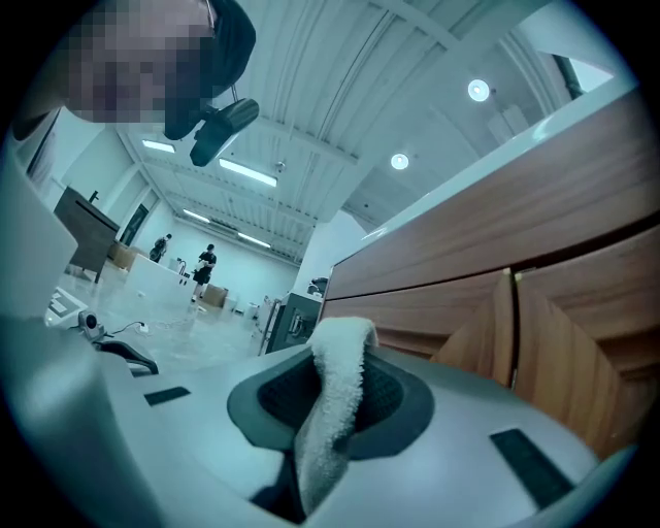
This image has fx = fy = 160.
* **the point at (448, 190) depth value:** 4.5 in.
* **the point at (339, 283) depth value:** 10.5 in.
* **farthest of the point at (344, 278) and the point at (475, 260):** The point at (344, 278).
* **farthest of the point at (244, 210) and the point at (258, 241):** The point at (258, 241).
